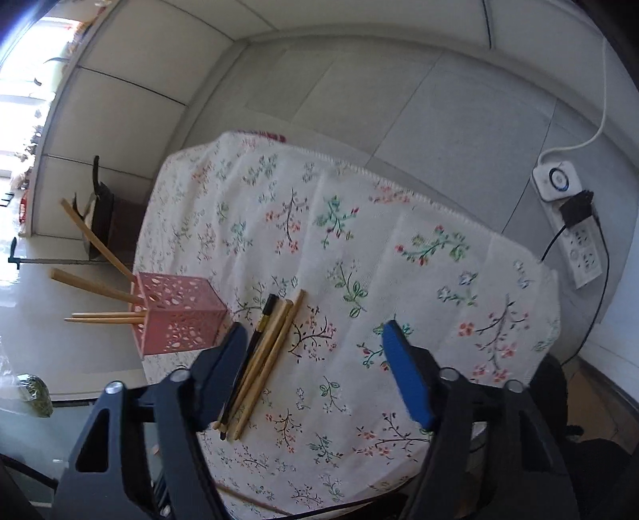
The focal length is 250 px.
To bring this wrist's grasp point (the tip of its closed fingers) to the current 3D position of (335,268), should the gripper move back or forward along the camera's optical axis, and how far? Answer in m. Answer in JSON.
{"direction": "forward", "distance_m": 0.073}

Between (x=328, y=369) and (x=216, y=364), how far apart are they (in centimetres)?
13.8

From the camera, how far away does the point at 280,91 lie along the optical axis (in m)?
0.655

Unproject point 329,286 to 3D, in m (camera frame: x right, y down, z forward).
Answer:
(0.011, 0.018, 0.205)

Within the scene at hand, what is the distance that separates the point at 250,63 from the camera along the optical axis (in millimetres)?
794

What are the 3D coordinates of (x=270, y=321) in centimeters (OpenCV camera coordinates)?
(-4.5, 5.6, 23.8)

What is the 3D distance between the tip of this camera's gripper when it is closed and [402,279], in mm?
78

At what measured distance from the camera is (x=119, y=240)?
0.794 meters

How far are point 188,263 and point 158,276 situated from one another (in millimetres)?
92

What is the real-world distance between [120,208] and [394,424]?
3.706 ft

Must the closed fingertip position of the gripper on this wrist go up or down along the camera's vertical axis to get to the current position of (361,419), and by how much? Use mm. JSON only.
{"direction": "down", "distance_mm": 95}

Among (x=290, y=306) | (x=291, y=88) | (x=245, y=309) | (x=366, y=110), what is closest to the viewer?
(x=290, y=306)

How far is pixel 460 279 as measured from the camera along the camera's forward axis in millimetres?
147

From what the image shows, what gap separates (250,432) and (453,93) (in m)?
0.702

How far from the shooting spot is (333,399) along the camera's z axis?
0.194 m

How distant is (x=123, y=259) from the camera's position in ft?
2.742

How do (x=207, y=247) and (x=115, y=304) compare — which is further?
(x=115, y=304)

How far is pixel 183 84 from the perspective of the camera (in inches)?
31.12

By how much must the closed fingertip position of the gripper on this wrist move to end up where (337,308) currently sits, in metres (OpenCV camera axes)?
(0.017, -0.001, 0.072)

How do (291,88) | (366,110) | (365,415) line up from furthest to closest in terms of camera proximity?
(291,88) → (366,110) → (365,415)

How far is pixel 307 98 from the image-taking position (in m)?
0.588

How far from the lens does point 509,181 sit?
1.053ft

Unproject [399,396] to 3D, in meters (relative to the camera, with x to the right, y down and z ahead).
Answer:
(0.065, 0.101, 0.163)

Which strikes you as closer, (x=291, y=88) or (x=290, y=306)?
(x=290, y=306)

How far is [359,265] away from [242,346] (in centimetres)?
11.4

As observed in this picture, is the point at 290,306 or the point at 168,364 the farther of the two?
the point at 168,364

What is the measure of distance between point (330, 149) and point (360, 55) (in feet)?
1.092
